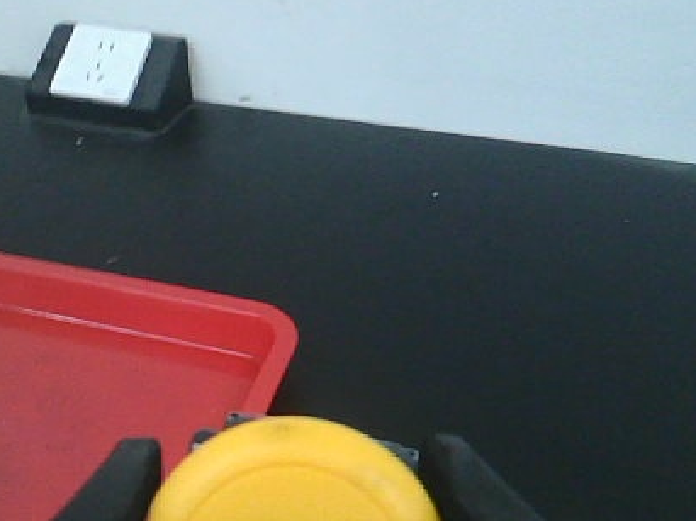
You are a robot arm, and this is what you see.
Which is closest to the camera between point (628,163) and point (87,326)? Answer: point (87,326)
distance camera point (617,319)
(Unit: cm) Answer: 61.4
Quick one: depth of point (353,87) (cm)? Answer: 85.7
